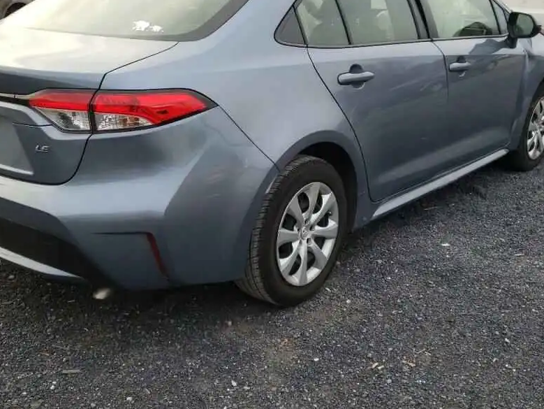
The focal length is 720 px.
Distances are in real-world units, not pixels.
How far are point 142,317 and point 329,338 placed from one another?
0.84 m

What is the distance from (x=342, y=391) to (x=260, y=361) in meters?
0.37

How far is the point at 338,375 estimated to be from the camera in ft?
9.39

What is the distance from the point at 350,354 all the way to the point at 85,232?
3.95 ft

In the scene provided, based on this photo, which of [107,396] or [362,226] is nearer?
[107,396]

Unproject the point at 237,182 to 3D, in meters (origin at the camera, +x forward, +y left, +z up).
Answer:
(2.84, 0.14, 0.08)

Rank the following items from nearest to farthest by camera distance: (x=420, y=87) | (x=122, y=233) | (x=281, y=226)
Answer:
(x=122, y=233)
(x=281, y=226)
(x=420, y=87)

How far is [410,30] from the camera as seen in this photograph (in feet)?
12.8

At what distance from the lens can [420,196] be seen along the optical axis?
13.5ft

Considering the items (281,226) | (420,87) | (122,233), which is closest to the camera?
(122,233)

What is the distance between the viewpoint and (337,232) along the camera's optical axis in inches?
137

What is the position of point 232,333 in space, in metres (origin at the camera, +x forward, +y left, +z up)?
(3.14, 0.17, -0.56)

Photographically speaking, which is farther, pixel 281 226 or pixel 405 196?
pixel 405 196

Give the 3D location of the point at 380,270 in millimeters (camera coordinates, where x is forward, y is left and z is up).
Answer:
(3778, -564, -347)

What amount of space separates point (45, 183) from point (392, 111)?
179 cm

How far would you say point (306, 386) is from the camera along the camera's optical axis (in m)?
2.79

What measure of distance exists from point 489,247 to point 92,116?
8.15ft

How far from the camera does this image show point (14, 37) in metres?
3.14

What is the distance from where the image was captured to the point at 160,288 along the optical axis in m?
2.88

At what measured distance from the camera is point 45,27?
3.28 metres

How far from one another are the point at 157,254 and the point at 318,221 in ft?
3.05

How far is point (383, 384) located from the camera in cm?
281

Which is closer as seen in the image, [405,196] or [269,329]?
[269,329]
